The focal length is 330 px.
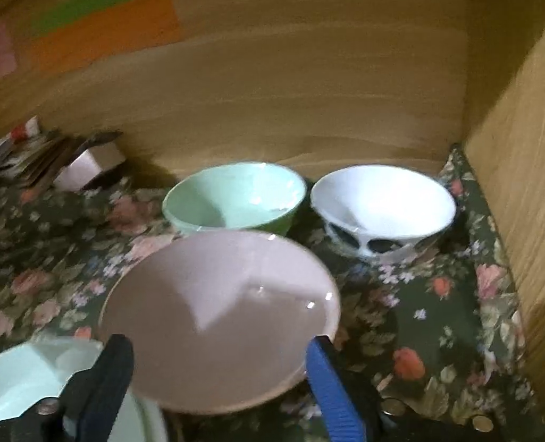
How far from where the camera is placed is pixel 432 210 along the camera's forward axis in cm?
31.2

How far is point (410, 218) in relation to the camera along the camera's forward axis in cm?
33.7

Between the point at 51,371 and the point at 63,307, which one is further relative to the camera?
the point at 63,307

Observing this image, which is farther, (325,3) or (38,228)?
(38,228)

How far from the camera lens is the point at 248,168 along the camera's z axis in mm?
392

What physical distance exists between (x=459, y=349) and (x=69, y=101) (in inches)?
19.97

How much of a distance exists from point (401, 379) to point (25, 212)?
41.4cm

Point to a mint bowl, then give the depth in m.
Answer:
[235, 198], 0.393 m

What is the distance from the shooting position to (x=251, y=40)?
12.34 inches

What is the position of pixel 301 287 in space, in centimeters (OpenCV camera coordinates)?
(2.1, 4.8, 23.5)

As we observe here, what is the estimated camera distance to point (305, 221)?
37.0cm

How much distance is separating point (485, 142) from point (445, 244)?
118mm

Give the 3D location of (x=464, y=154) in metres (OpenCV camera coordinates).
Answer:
(0.227, -0.082, 0.333)

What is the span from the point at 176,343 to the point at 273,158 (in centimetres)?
25.0

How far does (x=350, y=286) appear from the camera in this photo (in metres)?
0.28

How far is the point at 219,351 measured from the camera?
0.23 meters

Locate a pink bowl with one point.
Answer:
(221, 318)

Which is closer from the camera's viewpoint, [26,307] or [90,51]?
[26,307]

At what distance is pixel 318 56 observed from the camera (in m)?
0.32
